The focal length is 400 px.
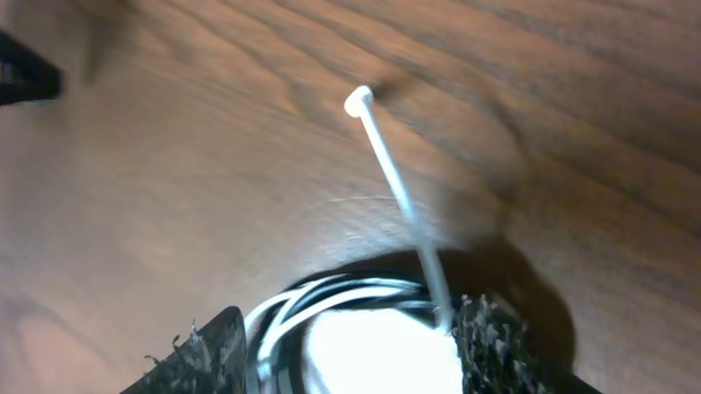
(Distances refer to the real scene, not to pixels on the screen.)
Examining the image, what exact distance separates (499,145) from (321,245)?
0.079 metres

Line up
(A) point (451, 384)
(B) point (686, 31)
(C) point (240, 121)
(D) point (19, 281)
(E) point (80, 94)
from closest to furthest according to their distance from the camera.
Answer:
(B) point (686, 31) → (A) point (451, 384) → (C) point (240, 121) → (E) point (80, 94) → (D) point (19, 281)

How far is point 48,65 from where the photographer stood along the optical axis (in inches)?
8.52

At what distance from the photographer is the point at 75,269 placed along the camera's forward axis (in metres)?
0.247

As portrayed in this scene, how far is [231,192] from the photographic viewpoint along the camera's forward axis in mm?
189

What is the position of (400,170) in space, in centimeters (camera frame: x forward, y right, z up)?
(15.1, 1.9, 1.0)

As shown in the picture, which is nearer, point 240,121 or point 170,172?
point 240,121

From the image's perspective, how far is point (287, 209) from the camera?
0.573 feet

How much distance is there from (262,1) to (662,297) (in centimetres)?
18.6

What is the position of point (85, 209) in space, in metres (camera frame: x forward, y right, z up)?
(0.242, -0.164, -0.008)

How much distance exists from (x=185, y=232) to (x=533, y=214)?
0.532 ft

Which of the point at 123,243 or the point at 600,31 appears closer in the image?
the point at 600,31

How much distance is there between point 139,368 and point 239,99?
0.162 metres

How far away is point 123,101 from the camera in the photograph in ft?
0.734

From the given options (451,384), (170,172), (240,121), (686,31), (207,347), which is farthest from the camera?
(170,172)

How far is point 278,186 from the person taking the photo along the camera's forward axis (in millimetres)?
176

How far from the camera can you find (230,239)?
189 millimetres

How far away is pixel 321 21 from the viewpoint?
0.166 m

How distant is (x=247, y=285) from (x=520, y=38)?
14.9cm

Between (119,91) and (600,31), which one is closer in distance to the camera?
(600,31)

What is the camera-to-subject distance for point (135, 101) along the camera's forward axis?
0.219m

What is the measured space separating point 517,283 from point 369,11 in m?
0.114

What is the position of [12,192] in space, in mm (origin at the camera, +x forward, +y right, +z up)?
(281, -244, 3)
